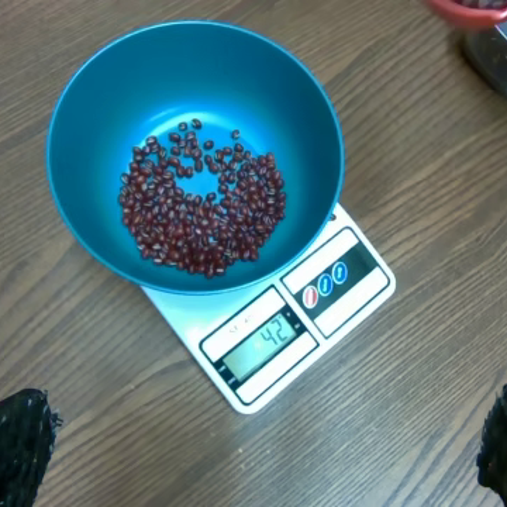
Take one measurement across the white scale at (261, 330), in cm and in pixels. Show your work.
Physical span ≈ 15.1 cm
Edges: (192, 356), (359, 231)
Apparent span = √((359 - 192)² + (356 - 231)²) = 209 px
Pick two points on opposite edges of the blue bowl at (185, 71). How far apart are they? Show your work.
Physical span ≈ 16.7 cm
Edges: (47, 157), (342, 157)
Apparent span = 342 - 47 = 295 px
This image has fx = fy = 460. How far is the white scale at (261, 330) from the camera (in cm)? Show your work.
Depth = focal length · physical span / apparent span = 460 · 15.1 / 209 = 33.2 cm
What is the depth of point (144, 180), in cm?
31.0
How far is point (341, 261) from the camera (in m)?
0.340
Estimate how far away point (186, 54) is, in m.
0.293
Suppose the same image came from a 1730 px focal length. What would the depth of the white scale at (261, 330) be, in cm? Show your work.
Depth = focal length · physical span / apparent span = 1730 · 15.1 / 209 = 125.0 cm
